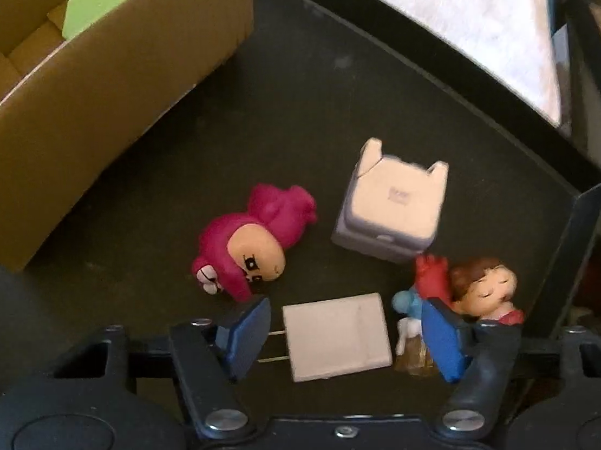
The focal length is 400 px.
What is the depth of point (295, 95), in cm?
22.3
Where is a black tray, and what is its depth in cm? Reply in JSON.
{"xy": [333, 71], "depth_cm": 23.2}
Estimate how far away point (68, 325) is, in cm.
16.0
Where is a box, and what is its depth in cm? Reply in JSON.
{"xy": [14, 119], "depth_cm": 10.2}
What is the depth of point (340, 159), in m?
0.214
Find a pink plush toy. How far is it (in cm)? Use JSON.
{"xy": [242, 246], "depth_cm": 15.9}
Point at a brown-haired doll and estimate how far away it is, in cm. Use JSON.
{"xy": [483, 283], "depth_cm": 18.1}
